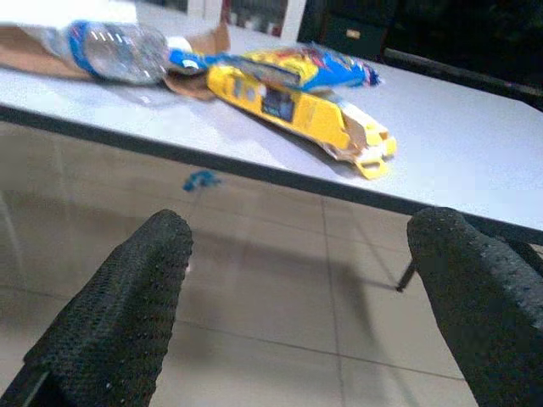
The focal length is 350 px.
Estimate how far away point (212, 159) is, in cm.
27.8
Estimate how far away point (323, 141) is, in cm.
28.8
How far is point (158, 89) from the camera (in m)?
0.363
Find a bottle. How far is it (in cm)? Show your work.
Position in the image: (127, 52)
Opposite edges: (30, 35), (167, 60)
Span in pixels = √((167 - 30)² + (60 - 35)²) = 139 px
True span ≈ 13.9 cm
Distance from the camera = focal length · true span / span in pixels = 350 · 13.9 / 139 = 35.0 cm
